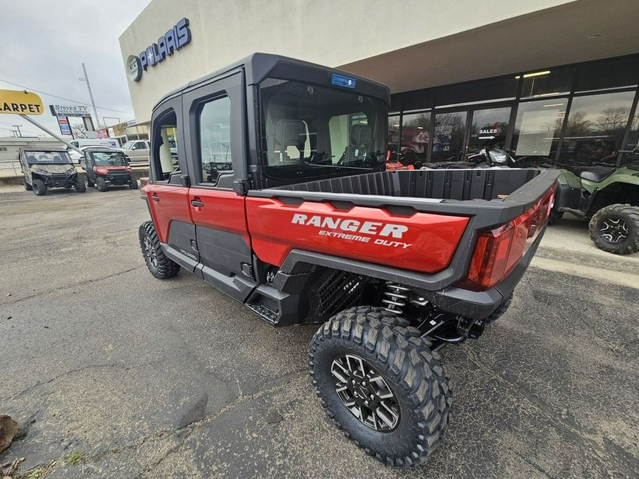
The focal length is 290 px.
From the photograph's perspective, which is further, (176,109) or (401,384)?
(176,109)

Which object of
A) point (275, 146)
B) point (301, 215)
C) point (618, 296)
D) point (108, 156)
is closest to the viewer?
point (301, 215)

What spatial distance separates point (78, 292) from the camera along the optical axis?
406 cm

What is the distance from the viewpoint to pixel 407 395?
1438mm

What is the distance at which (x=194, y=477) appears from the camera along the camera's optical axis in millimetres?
1659

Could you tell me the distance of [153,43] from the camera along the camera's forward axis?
16784mm

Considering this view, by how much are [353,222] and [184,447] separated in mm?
1762

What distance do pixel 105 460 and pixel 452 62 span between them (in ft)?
28.8

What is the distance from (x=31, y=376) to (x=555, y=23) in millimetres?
8251

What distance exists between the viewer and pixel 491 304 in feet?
4.09

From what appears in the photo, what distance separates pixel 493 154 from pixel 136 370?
660 cm

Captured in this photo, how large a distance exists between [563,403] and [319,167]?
8.37 feet

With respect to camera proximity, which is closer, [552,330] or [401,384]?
[401,384]

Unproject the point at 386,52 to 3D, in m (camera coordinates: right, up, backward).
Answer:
(1.47, 4.09, -6.18)

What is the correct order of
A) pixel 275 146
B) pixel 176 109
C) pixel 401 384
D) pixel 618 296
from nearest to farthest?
pixel 401 384
pixel 275 146
pixel 176 109
pixel 618 296

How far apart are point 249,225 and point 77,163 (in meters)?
30.6

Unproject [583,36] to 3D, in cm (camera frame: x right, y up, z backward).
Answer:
(498, 382, -525)

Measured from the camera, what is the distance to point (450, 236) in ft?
4.10

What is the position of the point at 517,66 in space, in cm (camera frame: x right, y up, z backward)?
(505, 441, -715)

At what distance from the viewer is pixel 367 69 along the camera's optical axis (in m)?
7.72

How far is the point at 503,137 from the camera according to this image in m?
8.60

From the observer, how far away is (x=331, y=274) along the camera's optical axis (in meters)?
2.01

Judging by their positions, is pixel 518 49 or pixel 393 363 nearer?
pixel 393 363
